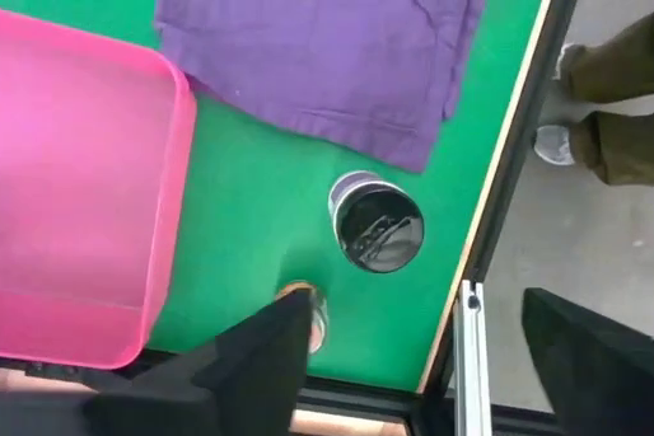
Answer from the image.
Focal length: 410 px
the dark-topped jar at (378, 228) approach depth from the gripper tips:
9.0 centimeters.
TCP lateral offset to the dark-topped jar at (378, 228):
Left 1.2 centimeters.
